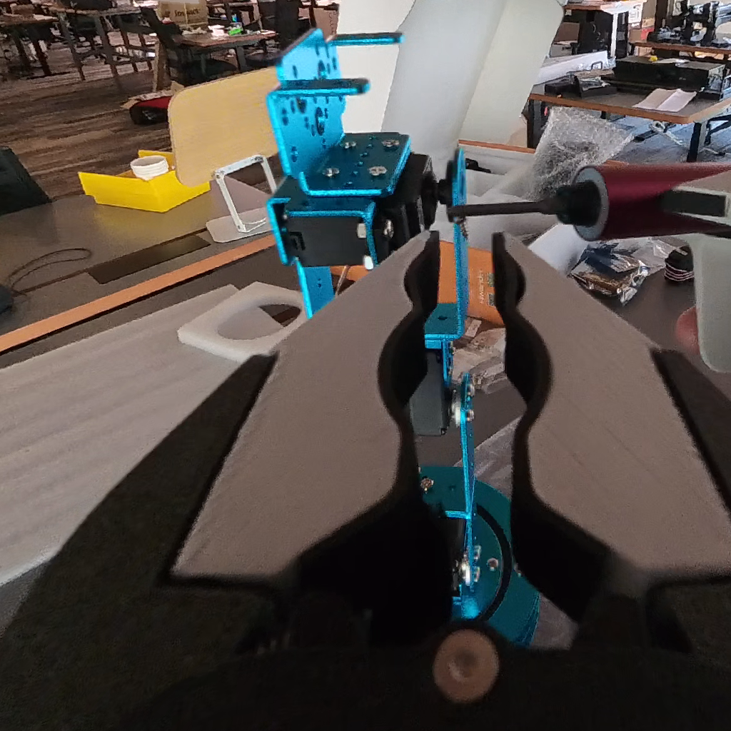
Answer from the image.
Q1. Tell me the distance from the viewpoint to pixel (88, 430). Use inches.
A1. I'd say 22.3 inches.

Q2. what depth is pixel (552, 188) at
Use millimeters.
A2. Roughly 695 millimeters from the viewpoint.

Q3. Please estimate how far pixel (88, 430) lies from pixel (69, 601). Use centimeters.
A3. Straight line: 53.5 centimeters.

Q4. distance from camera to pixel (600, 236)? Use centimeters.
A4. About 13.8 centimeters from the camera.

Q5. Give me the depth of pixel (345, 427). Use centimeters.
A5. It's 8.4 centimeters away.

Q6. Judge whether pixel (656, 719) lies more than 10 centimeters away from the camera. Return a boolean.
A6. False

